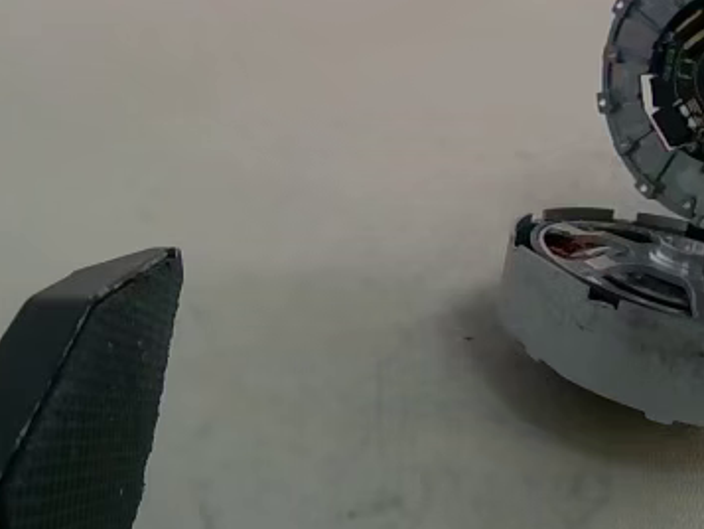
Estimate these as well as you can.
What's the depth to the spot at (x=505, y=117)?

15.1 in

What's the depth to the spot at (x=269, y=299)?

10.1 in

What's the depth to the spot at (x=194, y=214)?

12.1 in

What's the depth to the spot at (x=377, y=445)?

8.0 in

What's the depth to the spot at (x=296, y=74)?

17.7 in

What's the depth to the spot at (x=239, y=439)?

8.1 in

